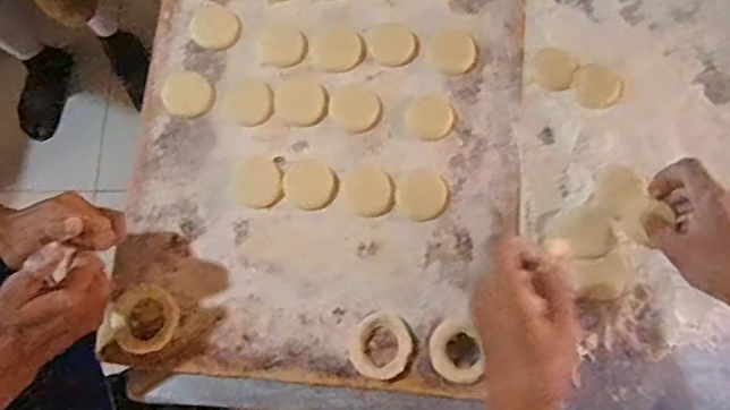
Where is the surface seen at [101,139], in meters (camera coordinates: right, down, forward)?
(-0.738, -0.182, 1.780)

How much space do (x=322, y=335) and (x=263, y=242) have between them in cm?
11.5

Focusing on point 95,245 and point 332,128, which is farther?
point 332,128

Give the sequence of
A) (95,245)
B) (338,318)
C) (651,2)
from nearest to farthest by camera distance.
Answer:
(95,245) → (338,318) → (651,2)

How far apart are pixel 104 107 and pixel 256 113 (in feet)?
3.991

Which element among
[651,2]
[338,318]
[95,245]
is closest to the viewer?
[95,245]

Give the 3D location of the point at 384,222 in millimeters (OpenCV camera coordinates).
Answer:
(21, 19, 672)

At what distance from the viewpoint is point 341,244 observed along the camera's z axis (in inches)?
26.31

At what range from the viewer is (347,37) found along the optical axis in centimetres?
72.6

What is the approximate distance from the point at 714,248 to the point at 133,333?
0.559 m

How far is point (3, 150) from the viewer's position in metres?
1.637

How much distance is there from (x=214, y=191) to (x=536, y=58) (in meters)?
0.388

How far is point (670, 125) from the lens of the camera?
68.4 cm

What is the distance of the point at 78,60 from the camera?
1660 millimetres

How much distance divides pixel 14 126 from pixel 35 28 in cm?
26.4

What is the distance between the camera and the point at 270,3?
0.737 metres

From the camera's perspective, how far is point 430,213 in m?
0.674

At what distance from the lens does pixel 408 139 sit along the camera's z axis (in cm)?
69.4

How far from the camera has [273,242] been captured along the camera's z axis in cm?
67.0

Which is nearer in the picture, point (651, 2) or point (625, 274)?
point (625, 274)

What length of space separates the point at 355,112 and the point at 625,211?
305mm

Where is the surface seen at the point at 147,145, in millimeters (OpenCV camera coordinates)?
(-242, -66, 709)
